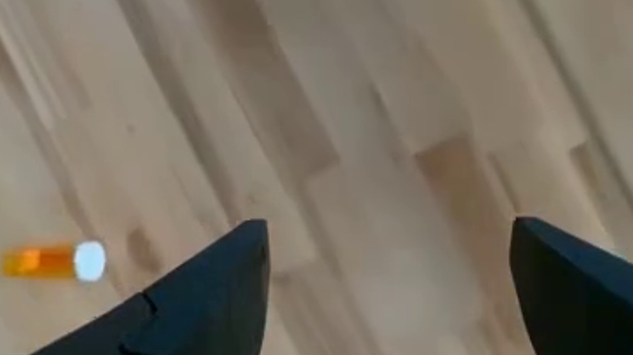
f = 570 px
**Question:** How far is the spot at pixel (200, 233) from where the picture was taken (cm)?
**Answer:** 39.5

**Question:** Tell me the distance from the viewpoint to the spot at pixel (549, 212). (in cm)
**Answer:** 36.7

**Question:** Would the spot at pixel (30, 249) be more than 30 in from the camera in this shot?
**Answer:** no

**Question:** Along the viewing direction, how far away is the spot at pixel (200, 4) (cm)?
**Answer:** 38.5

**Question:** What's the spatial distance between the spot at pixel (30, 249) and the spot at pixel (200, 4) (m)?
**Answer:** 0.206

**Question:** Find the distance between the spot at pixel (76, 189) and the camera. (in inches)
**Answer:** 15.9

